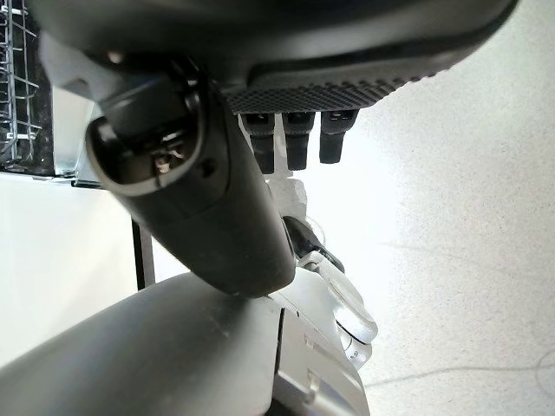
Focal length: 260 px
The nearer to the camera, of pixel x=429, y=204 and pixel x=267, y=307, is pixel x=267, y=307.
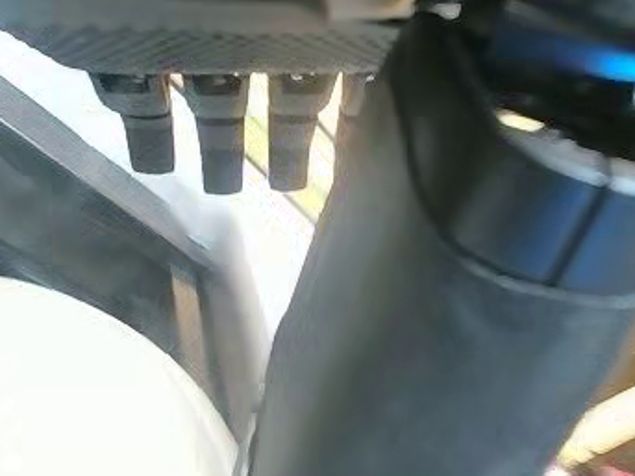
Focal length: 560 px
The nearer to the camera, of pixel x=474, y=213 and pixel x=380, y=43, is pixel x=474, y=213.
